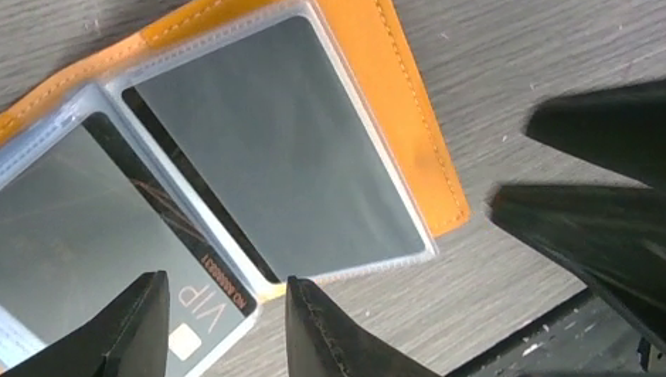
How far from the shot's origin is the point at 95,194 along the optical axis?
15.6 cm

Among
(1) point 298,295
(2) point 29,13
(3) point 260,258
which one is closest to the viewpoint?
(1) point 298,295

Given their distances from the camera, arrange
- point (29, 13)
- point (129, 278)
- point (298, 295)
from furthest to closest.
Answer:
point (129, 278)
point (29, 13)
point (298, 295)

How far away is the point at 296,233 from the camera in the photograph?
0.185m

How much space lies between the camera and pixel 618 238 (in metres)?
0.155

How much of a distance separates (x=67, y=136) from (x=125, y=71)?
0.073ft

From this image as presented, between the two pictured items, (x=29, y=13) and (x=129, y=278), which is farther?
(x=129, y=278)

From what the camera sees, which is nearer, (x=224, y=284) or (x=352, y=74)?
(x=352, y=74)

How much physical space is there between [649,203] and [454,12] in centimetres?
11.3

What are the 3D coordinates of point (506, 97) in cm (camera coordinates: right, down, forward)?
(6.9, -3.7, 26.3)

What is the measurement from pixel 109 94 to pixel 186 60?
2.3cm

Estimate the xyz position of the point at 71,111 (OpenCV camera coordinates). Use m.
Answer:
(-0.066, -0.020, 0.148)

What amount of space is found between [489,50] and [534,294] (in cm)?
13.4

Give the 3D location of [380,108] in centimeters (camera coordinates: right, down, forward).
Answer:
(1.2, -2.1, 16.9)

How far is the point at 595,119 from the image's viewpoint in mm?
171

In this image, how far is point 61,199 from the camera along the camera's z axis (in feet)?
0.495

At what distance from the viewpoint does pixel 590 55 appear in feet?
0.941

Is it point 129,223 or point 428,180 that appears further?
point 428,180

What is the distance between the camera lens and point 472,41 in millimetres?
243

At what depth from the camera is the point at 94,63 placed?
152mm

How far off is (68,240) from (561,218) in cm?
12.5

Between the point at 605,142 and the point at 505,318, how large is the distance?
15.8cm

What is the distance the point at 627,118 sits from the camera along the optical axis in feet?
0.546
